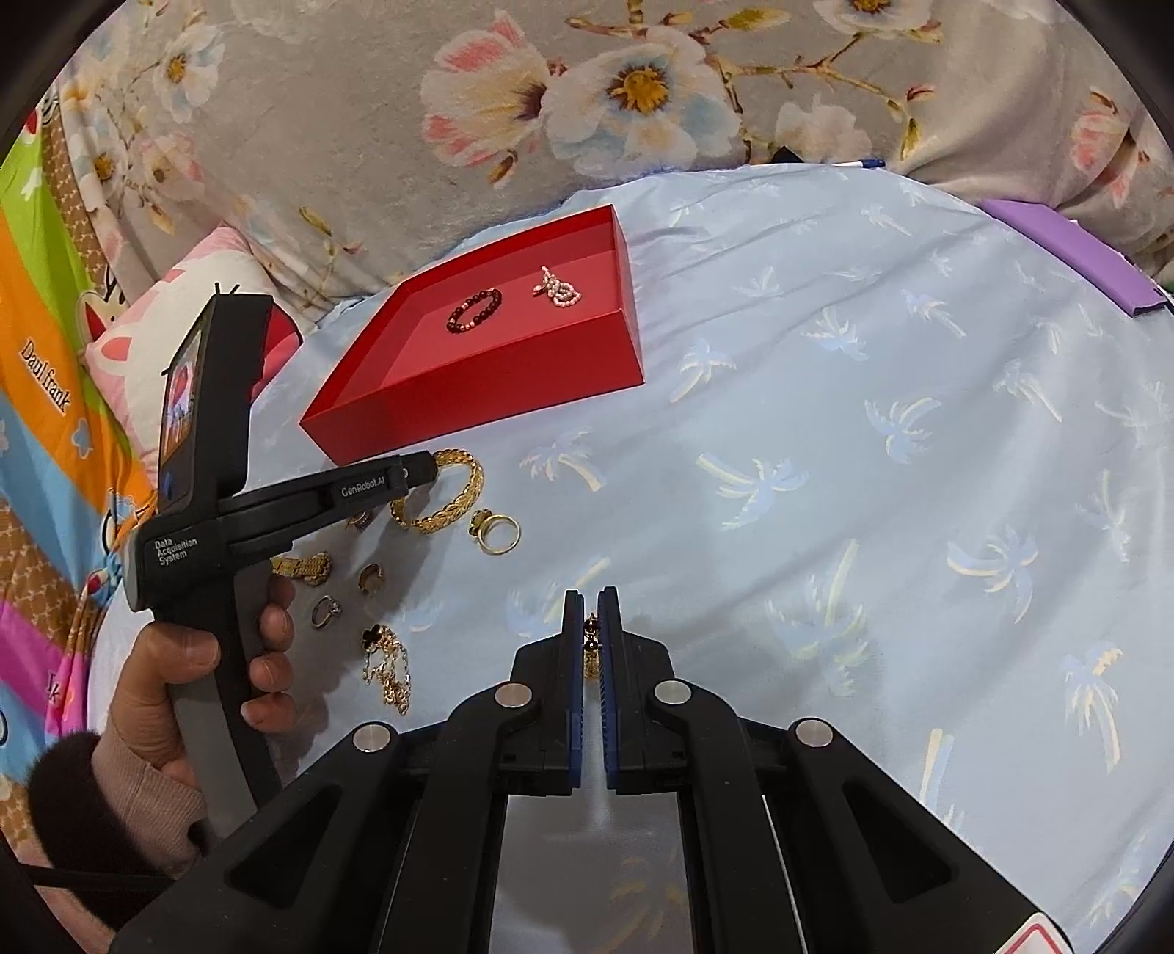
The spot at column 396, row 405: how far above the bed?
3.5 cm.
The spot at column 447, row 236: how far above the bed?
5.4 cm.
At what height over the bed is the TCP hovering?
3.6 cm.
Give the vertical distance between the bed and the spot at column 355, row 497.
6.9 cm.
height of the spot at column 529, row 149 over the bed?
12.9 cm.
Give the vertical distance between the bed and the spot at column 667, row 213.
2.9 cm.
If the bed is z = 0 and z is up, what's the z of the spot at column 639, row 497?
0.0 cm.
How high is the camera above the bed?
15.1 cm.
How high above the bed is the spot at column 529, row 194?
6.7 cm.
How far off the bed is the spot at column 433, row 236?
6.3 cm.
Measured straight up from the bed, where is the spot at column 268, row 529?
8.9 cm.
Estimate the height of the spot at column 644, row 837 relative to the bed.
0.0 cm.
